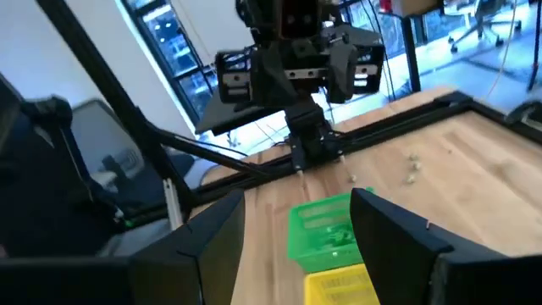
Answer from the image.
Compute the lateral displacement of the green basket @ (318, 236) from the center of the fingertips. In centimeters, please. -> 6.4 cm right.
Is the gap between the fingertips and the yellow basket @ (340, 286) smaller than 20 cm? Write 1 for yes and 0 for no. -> 0
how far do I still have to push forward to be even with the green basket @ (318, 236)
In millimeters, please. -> 309 mm.
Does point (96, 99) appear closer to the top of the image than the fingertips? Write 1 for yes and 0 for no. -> 1.
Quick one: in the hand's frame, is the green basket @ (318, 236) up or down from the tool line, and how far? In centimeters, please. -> 25.6 cm down.
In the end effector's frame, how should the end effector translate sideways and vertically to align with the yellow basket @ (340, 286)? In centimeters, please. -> 7.4 cm right / 24.1 cm down.
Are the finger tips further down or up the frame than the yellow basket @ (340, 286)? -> Up.
